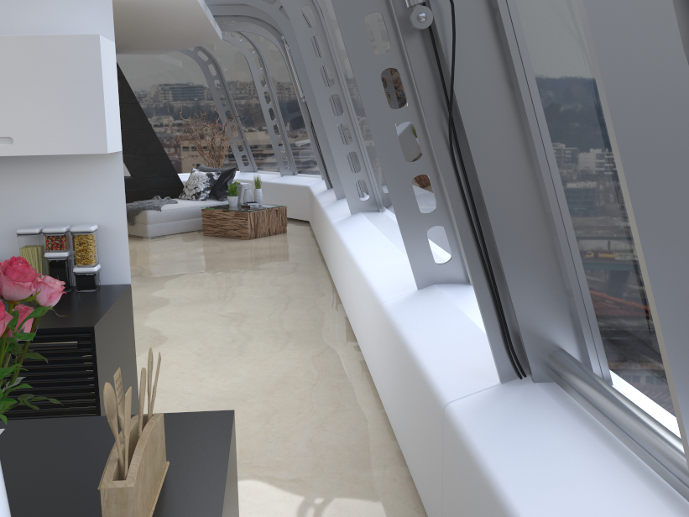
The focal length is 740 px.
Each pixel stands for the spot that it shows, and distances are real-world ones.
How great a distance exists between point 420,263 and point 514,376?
1.53m

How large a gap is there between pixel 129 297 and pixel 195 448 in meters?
2.01

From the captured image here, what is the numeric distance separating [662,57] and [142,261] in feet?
27.9

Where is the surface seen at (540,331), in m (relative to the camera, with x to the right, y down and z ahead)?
(0.67, 0.25, 2.57)

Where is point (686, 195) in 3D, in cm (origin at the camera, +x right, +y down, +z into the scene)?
(54, -10, 119)

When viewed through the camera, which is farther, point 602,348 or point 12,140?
point 12,140

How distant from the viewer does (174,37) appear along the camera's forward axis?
10.7 metres

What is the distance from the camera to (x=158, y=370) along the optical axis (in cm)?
173

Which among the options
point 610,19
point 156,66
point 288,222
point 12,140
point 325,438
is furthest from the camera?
point 156,66

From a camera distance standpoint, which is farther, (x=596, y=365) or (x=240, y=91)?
(x=240, y=91)

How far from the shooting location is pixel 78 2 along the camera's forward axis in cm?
347

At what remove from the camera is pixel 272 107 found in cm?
1285

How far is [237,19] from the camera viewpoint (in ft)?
33.1

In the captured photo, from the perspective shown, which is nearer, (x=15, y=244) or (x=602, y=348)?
(x=602, y=348)

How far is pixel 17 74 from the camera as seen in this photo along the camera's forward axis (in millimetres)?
3177

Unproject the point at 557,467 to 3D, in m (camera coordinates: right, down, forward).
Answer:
(0.58, 0.57, 2.06)

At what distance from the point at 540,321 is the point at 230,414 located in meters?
1.13

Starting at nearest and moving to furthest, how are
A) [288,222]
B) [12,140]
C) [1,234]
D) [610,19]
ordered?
[610,19] → [12,140] → [1,234] → [288,222]

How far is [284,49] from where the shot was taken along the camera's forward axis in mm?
10100

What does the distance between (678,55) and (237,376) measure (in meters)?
4.08

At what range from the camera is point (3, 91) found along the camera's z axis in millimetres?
3184

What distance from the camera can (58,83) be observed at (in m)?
3.20

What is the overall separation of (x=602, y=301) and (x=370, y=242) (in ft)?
12.0
